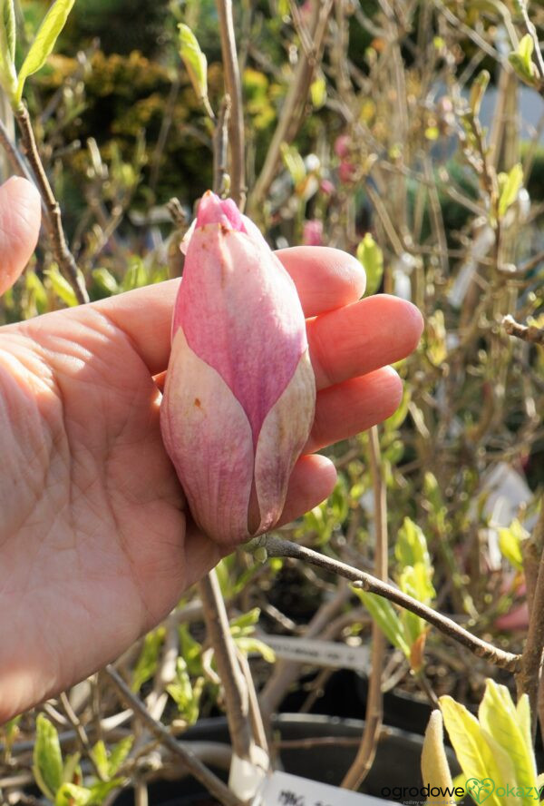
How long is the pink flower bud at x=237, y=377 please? approx. 0.095 metres
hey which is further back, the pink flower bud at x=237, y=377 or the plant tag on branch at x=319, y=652 the plant tag on branch
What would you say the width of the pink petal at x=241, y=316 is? approx. 0.035 metres
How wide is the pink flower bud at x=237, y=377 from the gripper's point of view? approx. 0.041 metres
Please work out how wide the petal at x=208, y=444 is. approx. 0.023 metres
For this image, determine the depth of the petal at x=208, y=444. approx. 0.378 metres
